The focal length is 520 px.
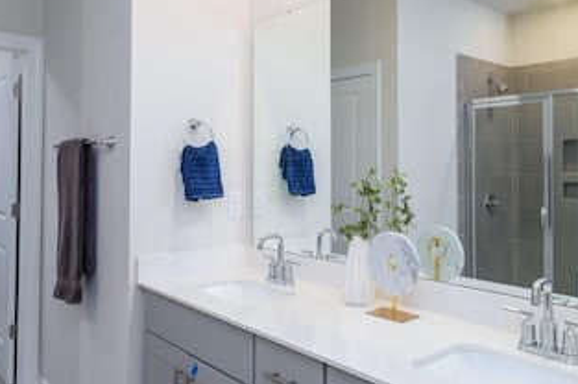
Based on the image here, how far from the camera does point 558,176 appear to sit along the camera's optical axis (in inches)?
58.8

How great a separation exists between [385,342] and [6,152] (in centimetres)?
277

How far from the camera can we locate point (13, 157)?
3.13m

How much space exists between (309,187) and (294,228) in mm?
203

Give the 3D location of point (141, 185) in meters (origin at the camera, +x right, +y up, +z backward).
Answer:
(-0.62, 0.03, -2.18)

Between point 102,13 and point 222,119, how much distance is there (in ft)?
2.44

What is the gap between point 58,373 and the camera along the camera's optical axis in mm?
2910

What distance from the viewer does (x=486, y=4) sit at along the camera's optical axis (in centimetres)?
163

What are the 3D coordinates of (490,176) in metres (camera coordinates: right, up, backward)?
(0.64, 0.06, -1.66)

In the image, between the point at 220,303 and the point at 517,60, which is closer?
the point at 517,60

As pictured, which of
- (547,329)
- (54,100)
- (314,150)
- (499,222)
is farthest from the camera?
(54,100)

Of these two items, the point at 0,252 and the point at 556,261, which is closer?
the point at 556,261

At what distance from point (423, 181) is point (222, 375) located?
0.94 metres

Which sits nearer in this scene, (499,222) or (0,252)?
(499,222)

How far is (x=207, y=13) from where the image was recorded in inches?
92.2

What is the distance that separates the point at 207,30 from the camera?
235cm

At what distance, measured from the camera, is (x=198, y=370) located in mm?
1859

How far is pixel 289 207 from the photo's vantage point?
2370 mm

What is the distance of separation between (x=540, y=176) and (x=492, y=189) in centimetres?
16

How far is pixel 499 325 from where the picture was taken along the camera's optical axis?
1.59m

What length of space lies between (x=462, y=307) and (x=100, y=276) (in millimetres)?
1602

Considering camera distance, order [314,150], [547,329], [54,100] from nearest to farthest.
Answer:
[547,329], [314,150], [54,100]

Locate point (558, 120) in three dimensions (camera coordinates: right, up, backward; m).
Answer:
(0.78, 0.21, -1.49)
